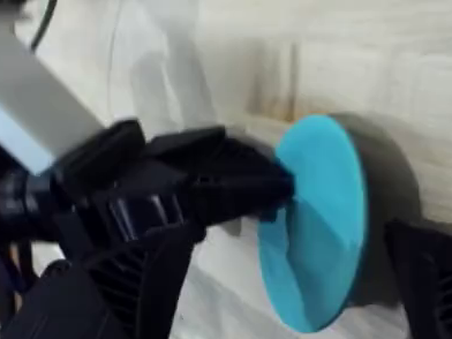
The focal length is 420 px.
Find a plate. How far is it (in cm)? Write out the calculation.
Pixel: (314, 225)
Edge pixels: (306, 332), (318, 116)
Size in pixels = sqrt((318 - 306)^2 + (332 - 116)^2) = 216 px
Actual size ≈ 11.0 cm
Distance = focal length * actual size / size in pixels = 420 * 11.0 / 216 = 21.4 cm
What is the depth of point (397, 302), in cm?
22.2
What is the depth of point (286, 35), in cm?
25.2
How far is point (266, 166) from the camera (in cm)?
25.0
